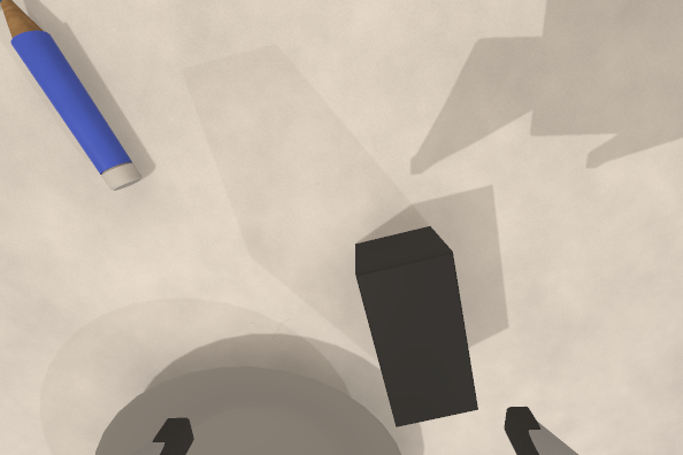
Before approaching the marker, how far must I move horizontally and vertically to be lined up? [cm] 13.0 centimetres to the left / 8.7 centimetres up
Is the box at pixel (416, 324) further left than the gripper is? no
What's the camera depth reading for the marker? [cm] 16.9 centimetres
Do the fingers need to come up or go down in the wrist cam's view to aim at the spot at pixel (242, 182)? up
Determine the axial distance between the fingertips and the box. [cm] 7.7 centimetres
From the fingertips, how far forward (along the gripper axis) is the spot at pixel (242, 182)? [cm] 12.9 centimetres
